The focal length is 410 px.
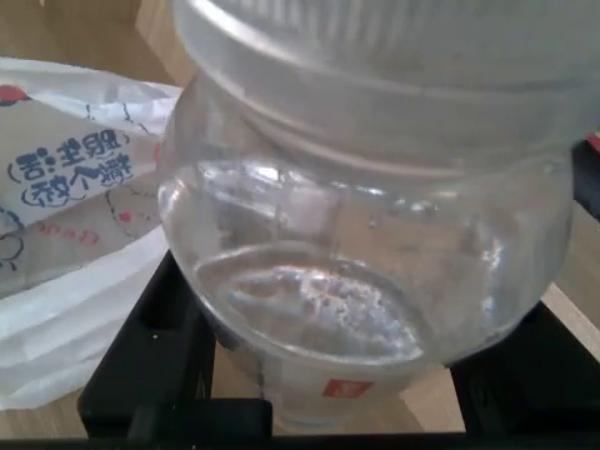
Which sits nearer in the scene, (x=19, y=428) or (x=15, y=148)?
(x=19, y=428)

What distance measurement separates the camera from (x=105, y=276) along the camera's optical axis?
0.24m

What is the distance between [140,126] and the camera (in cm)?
32.9

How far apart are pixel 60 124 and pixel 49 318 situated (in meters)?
0.22

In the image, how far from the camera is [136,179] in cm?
41.6

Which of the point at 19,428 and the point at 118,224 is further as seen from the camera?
the point at 118,224

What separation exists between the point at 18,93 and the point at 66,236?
0.418 ft

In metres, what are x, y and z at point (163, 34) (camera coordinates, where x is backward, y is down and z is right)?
(-0.620, -0.294, -0.211)

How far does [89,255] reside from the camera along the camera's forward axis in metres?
0.37

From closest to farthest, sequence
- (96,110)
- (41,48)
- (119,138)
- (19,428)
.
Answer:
(19,428)
(96,110)
(119,138)
(41,48)

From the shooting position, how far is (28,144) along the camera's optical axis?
0.36 m

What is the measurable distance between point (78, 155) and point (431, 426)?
449 millimetres

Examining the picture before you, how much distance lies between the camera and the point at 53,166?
0.37 metres

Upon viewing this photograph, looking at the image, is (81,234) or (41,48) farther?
(41,48)

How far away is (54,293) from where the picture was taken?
0.741ft

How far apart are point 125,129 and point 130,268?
14.4 centimetres

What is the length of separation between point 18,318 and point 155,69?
1.637ft

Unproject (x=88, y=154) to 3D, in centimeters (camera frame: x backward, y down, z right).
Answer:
(-38.9, -6.9, -20.6)

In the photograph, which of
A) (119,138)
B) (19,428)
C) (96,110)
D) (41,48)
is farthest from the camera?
(41,48)

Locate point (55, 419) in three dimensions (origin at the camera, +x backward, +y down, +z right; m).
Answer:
(-0.277, 0.136, -0.170)

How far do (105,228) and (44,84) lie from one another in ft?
0.46

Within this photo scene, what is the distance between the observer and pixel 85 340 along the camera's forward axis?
0.866 ft

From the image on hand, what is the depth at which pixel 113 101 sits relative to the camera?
0.33 metres
